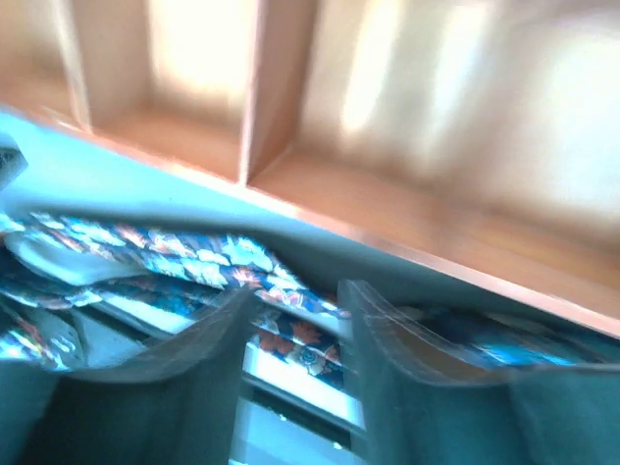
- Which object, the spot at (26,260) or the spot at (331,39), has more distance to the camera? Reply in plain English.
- Farther: the spot at (26,260)
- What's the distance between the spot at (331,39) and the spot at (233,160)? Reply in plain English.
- Roughly 6.7 cm.
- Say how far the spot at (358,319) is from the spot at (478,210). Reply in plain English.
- About 9.4 cm, straight-line.
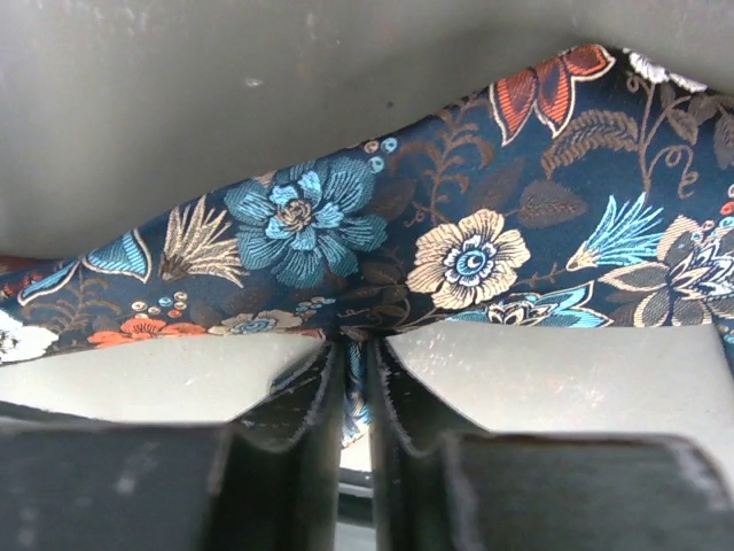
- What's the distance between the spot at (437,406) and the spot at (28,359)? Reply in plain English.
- Roughly 12.1 cm.
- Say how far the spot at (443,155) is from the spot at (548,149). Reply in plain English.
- About 2.1 cm, straight-line.
